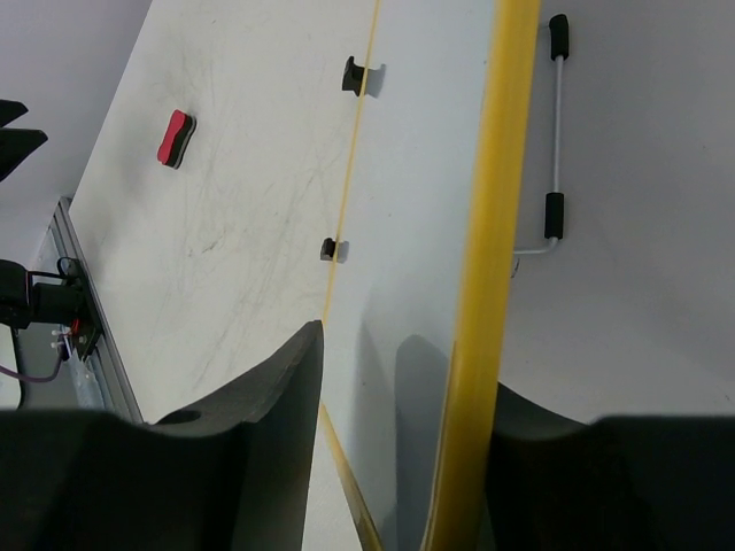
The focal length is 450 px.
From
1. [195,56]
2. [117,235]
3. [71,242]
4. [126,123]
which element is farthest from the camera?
[71,242]

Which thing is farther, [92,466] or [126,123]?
[126,123]

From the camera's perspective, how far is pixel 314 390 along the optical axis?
147 mm

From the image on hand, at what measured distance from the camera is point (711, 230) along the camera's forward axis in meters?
0.215

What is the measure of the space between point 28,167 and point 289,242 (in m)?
0.727

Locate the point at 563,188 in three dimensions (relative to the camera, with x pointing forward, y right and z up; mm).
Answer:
(263, 115, 55)

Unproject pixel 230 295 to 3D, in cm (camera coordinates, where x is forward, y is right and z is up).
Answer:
(46.9, -14.5, -1.5)

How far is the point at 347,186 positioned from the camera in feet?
1.217

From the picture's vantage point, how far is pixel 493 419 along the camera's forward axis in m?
0.081

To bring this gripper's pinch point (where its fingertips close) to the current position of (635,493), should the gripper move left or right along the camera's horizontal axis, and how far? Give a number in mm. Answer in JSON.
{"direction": "right", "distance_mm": 23}

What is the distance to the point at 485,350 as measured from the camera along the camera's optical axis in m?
0.081

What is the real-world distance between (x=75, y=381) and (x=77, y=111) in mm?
497

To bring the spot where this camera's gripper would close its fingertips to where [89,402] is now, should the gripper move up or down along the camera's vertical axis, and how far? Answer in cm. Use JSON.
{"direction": "down", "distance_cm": 16.2}

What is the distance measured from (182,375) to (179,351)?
2.8cm

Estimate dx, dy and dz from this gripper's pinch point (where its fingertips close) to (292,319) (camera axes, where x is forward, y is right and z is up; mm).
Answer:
(252, -67, -17)

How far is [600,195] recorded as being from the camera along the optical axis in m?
0.250

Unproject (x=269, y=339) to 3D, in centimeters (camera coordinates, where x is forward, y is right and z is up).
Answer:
(41.7, -9.3, -5.4)

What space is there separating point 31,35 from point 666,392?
38.52 inches

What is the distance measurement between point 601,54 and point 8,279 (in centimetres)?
75.7

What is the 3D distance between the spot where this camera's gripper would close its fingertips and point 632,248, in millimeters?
169

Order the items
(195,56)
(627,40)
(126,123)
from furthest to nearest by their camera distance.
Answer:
(126,123)
(195,56)
(627,40)

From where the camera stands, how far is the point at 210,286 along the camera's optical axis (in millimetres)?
497

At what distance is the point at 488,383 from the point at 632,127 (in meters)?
0.230

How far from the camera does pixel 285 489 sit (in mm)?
104

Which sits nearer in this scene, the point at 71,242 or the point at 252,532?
the point at 252,532

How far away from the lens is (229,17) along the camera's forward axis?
0.568 metres
